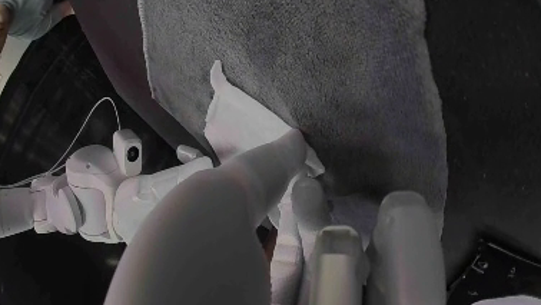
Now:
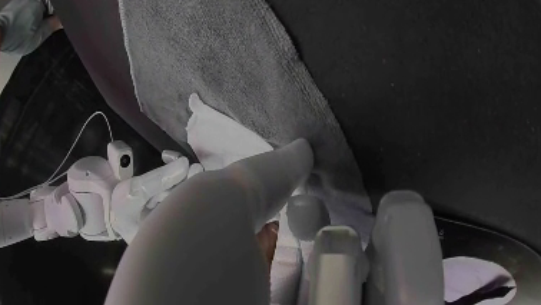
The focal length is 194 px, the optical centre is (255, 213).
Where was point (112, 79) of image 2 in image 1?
[122, 61]
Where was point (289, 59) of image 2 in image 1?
[405, 30]
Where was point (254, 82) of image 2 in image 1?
[331, 56]
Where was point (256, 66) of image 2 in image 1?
[344, 32]
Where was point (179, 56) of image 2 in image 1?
[214, 16]
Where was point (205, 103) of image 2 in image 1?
[240, 85]
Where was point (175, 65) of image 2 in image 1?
[205, 30]
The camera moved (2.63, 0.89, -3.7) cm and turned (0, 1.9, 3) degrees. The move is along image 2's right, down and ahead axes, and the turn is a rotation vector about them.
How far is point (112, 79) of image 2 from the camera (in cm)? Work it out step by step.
Same point in image 1: (122, 61)
Lens distortion: too large to triangulate
Estimated depth ≈ 26.0 cm
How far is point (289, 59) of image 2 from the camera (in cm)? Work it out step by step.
Same point in image 1: (405, 30)
Lens distortion: too large to triangulate
Estimated depth ≈ 7.6 cm
